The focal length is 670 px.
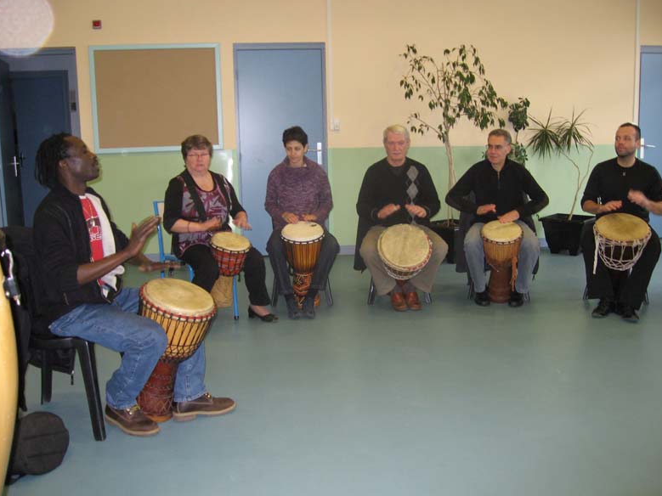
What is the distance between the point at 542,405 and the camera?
277cm

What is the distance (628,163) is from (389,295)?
1836 millimetres

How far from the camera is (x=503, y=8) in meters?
6.84

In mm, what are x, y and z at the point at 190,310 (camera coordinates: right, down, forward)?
(-531, 237, 2528)

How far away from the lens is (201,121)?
6.64 metres

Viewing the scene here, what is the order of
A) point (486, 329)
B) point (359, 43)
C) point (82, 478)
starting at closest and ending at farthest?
point (82, 478)
point (486, 329)
point (359, 43)

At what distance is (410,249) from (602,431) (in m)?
1.94

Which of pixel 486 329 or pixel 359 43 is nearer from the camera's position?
pixel 486 329

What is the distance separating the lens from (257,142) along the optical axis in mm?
6761

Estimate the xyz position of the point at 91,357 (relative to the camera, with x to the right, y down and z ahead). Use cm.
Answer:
(-91, 41, 253)

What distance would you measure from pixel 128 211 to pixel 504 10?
4345mm

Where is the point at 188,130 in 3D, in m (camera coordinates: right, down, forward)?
(-1.42, -1.17, 6.64)

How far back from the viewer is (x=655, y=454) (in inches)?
91.5

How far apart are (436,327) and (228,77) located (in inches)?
148

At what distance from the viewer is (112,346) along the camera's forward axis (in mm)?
2476

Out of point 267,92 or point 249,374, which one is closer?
point 249,374

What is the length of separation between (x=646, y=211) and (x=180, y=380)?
3.16m

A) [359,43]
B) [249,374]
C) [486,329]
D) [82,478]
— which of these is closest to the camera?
[82,478]

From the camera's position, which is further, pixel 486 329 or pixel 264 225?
pixel 264 225

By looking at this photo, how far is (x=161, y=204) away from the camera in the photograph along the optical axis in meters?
5.60

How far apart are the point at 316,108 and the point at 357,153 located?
615 millimetres

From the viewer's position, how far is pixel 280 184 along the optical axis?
4662mm

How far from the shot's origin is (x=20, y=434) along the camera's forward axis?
222 cm
